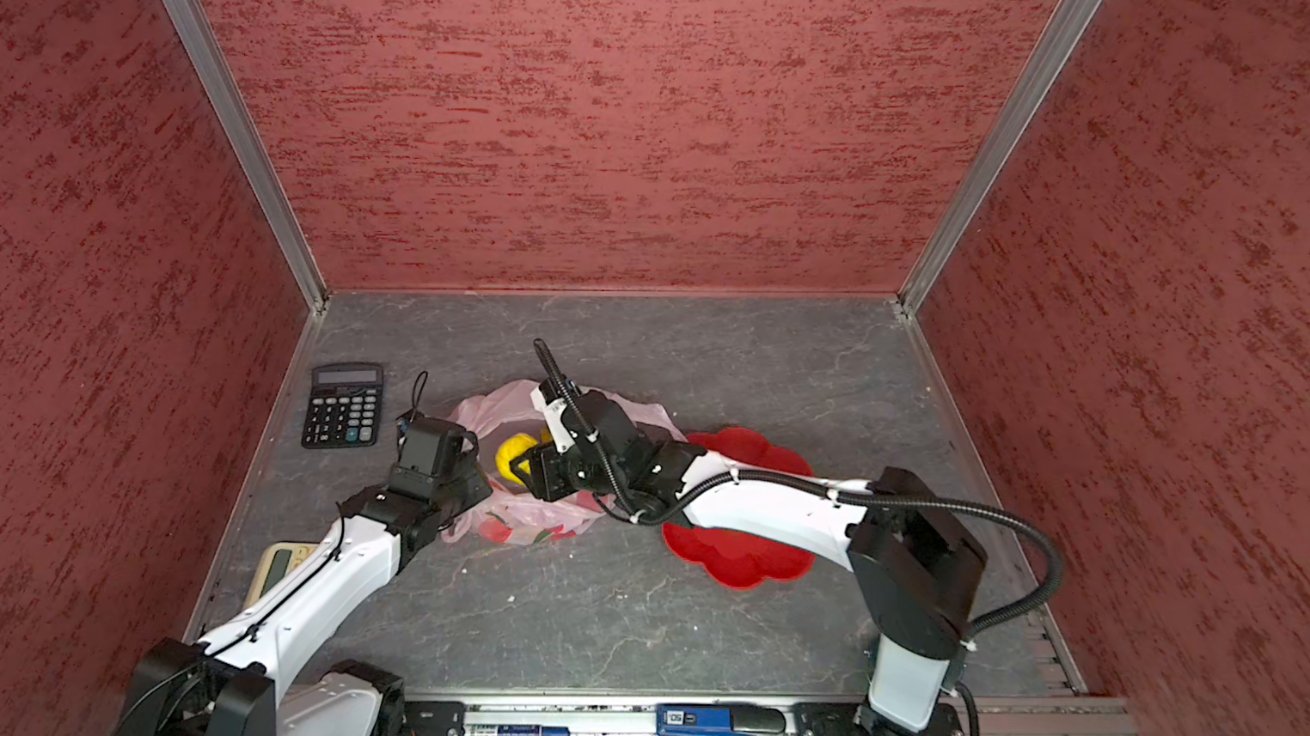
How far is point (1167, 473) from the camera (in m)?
0.73
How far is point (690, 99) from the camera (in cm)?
94.5
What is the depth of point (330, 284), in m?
1.27
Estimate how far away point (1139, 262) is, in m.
0.76
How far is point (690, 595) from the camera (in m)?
0.87
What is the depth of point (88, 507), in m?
0.70
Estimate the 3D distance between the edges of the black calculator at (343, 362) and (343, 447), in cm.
15.9
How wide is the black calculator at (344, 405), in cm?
12.9
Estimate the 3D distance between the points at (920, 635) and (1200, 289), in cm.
54.5
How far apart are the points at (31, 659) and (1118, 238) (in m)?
1.33
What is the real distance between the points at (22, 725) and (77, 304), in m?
0.43
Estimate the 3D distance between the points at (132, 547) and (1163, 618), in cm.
124.7
